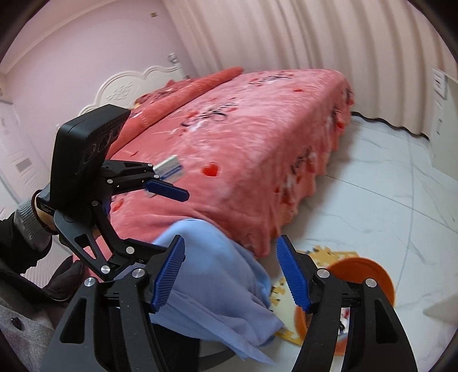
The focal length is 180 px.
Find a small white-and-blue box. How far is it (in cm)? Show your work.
Pixel: (171, 169)
Edge pixels: (164, 160), (176, 181)
Span in pixels = √((176 − 164)² + (181 − 160)²) = 24 px
Physical span ≈ 6.0 cm
Distance from the camera = focal length × physical span ÷ span in pixels = 180 × 6.0 ÷ 24 = 45.0 cm
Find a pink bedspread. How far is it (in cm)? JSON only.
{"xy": [257, 128], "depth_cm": 49.5}
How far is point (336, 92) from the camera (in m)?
0.73
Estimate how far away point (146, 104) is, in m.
1.51
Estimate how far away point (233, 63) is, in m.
1.70
